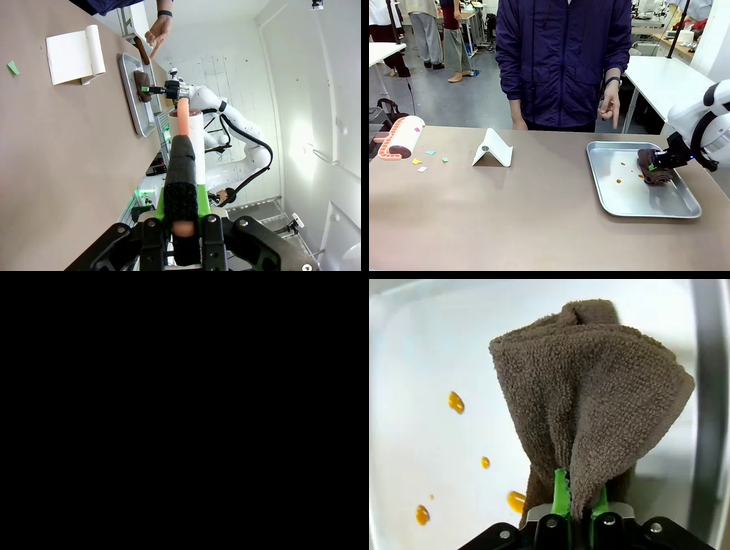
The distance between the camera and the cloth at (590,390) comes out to 12 cm.
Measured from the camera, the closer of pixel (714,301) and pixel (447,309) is pixel (714,301).
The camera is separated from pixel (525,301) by 17 cm.
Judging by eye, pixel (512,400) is 13 cm from the camera.
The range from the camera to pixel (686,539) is 9 cm.
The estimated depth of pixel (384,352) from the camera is 22 cm.
